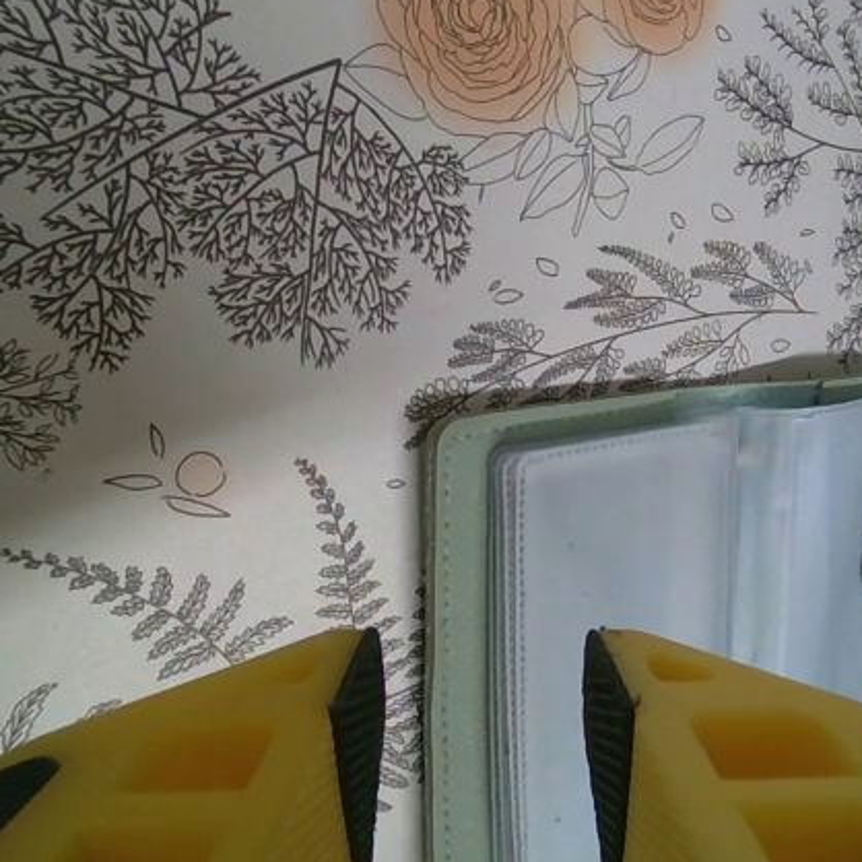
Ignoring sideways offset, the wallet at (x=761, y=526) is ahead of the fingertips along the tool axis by 7.7 centimeters.
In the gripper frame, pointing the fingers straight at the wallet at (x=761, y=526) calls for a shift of 6.3 centimeters right and 3.7 centimeters down.
